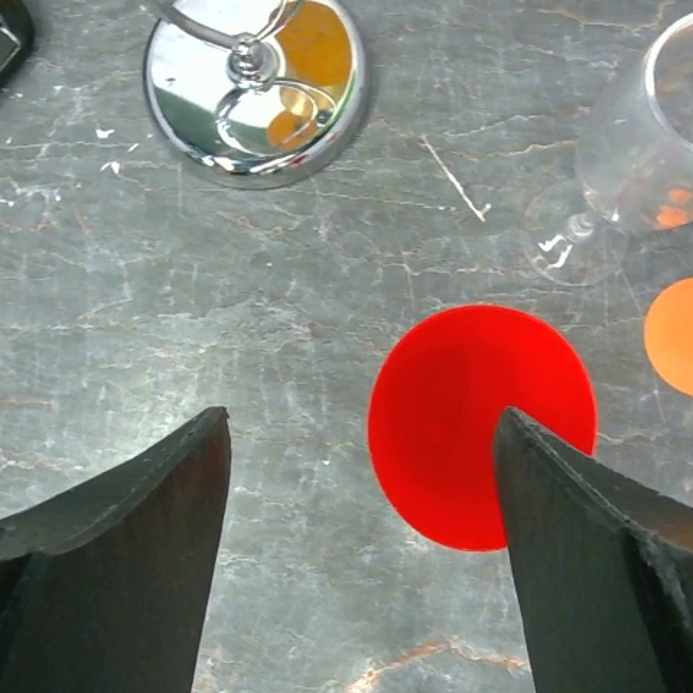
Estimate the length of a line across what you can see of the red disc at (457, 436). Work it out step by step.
Actual size ≈ 8.5 cm
Edges: (394, 506), (556, 330)
Size in the image = sqrt((556 - 394)^2 + (506 - 330)^2) = 239 px
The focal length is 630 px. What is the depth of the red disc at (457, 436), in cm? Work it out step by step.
Depth = focal length * actual size / size in the image = 630 * 8.5 / 239 = 22.4 cm
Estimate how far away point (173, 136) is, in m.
0.390
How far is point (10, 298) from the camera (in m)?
0.397
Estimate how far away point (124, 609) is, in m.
0.084
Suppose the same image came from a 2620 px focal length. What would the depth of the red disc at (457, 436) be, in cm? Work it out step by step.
Depth = focal length * actual size / size in the image = 2620 * 8.5 / 239 = 93.2 cm
